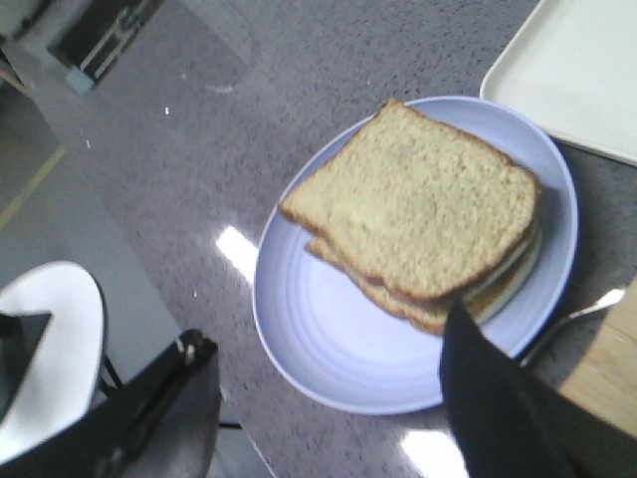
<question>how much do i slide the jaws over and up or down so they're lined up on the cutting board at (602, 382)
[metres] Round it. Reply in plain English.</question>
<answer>To point right at the cutting board at (602, 382), I need to shift 0.12 m right and 0.07 m down.</answer>
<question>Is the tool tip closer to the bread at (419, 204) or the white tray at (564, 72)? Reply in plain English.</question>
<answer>Of the bread at (419, 204) and the white tray at (564, 72), the one the claw is nearest to is the bread.</answer>
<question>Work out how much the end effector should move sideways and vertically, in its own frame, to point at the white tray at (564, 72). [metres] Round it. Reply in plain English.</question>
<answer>Aligning the claw with the white tray at (564, 72) in the gripper's frame takes 0.15 m right and 0.05 m up.</answer>
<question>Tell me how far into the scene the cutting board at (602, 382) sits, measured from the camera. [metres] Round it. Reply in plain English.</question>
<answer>Measured from the camera, the cutting board at (602, 382) is 0.22 m away.</answer>
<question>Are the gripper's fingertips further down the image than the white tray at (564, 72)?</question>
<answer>Yes.</answer>
